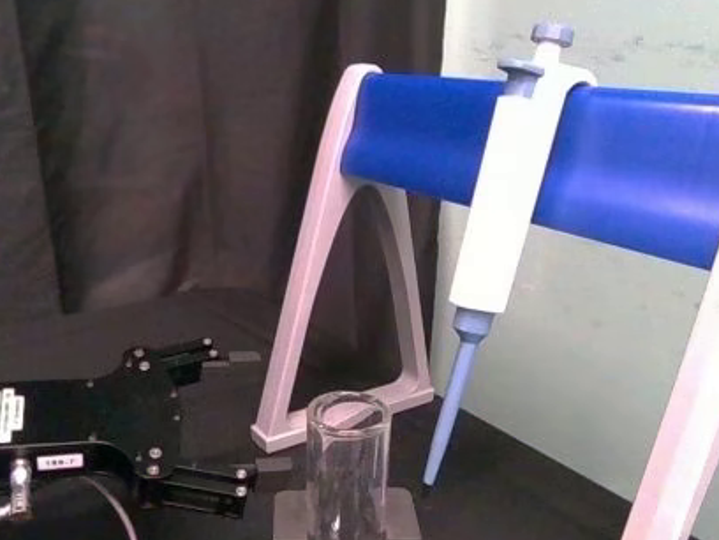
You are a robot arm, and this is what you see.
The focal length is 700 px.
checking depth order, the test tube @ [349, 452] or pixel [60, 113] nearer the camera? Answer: test tube @ [349, 452]
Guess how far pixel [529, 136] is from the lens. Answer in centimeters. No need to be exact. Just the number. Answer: 33
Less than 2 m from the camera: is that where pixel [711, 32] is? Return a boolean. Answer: true
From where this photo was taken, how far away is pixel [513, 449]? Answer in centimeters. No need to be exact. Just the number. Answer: 54
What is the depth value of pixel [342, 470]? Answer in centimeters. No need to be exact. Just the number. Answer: 14
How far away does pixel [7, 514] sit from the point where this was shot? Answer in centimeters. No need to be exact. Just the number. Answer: 29
